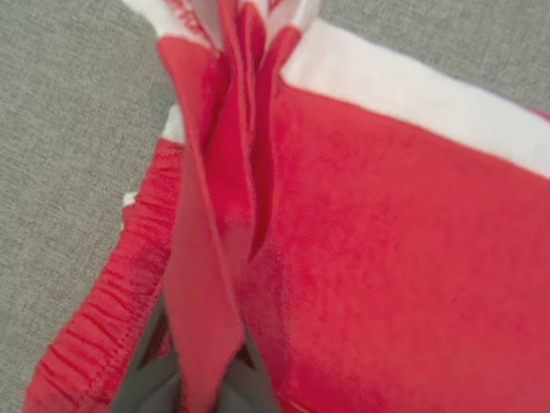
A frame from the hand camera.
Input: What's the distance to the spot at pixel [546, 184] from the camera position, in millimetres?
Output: It's about 166 millimetres away.
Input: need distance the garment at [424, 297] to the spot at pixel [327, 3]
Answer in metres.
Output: Just about 0.101 metres.
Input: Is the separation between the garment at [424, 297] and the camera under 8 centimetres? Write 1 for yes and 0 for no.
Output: 0
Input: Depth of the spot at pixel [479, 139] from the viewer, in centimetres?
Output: Its depth is about 16.7 centimetres.
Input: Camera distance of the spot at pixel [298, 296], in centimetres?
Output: The spot at pixel [298, 296] sits about 14.3 centimetres away.
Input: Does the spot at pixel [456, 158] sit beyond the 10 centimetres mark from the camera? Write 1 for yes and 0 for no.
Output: 1
